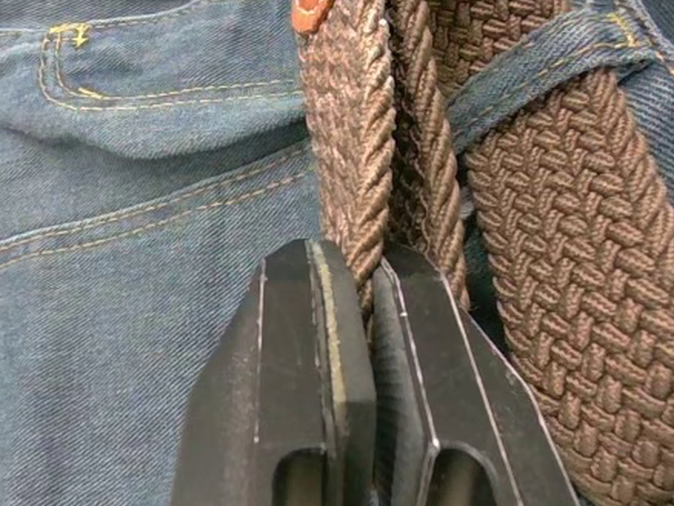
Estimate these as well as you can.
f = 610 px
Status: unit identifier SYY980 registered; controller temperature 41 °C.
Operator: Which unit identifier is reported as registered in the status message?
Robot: Unit identifier SYY980
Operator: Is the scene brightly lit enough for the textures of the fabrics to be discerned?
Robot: Yes, the lighting is sufficient for the fabric textures to be discerned clearly.
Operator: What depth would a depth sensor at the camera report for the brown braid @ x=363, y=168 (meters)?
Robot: approximately 0.095 m
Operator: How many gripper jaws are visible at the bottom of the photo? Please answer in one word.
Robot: Two
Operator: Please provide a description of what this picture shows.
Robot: A black gripper is positioned around part of a brown braided belt that lies on blue denim clothing with yellowish stitching.
